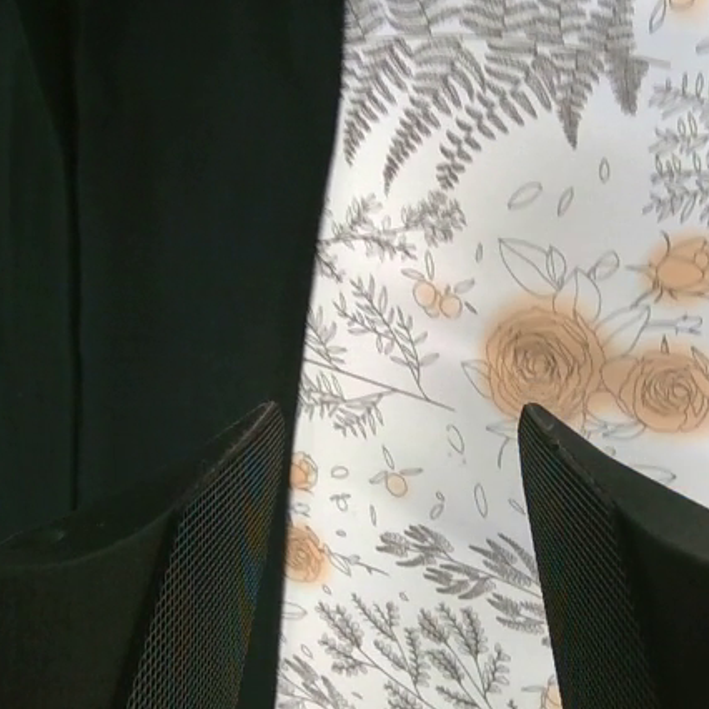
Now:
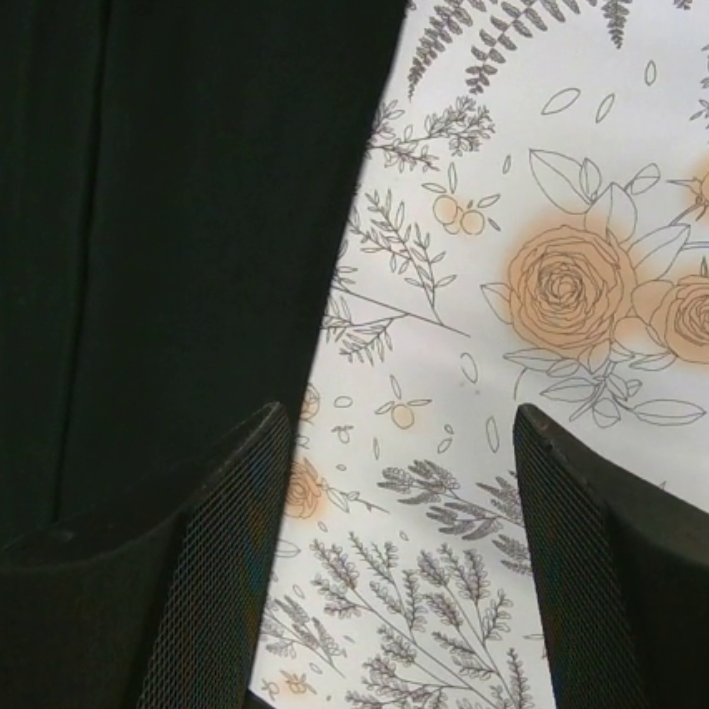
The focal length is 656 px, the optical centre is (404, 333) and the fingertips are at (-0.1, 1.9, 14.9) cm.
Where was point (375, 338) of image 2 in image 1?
[366, 413]
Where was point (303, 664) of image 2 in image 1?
out of view
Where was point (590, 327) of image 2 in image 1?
[564, 400]
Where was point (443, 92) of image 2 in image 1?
[416, 187]
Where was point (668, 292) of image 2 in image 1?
[633, 367]
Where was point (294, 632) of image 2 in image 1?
[305, 690]
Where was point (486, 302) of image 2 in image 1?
[467, 378]
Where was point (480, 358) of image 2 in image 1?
[464, 430]
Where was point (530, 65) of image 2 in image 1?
[494, 163]
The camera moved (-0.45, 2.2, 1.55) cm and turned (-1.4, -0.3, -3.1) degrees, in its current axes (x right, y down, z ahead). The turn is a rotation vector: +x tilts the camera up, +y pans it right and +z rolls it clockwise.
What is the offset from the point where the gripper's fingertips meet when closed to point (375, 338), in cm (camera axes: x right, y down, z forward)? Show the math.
In image 1: (366, 413)
Lens distortion: small
Corrected for the turn = (366, 413) rotated by (1.4, 0.3, 3.1) degrees = (366, 395)
Disparity in y = 395 - 338 = 57 px
Pixels from centre = 395 - 333 = 62 px
Depth = (focal length * move down - pixels from centre * move ahead) / disparity = (656 * 2.2 - 62 * 1.55) / 57 = (1443.2 - 96.1) / 57 = 1347.1 / 57 = 23.6 cm
Right of the camera = (x - centre x) * depth / focal length = (375 - 404) * 23.6 / 656 = -1.0 cm
Down from the camera = (y - centre y) * depth / focal length = (338 - 333) * 23.6 / 656 = 0.2 cm
From the fingertips = (right, down, depth) - fingertips = (-1.0, 0.2, 23.6) - (-0.1, 1.9, 14.9) = (-0.9, -1.7, 8.7) cm
If I closed now, would that point be between the fingertips? no
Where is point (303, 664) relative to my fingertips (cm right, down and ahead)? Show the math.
In image 1: out of view, so can't triangulate
Depth: about 29.0 cm
Right of the camera: about -4.5 cm
Down from the camera: about 14.8 cm
From the fingertips = (right, down, depth) - fingertips = (-4.5, 14.8, 29.0) - (-0.1, 1.9, 14.9) = (-4.4, 12.9, 14.1) cm
If I closed now, would that point be between the fingertips? no
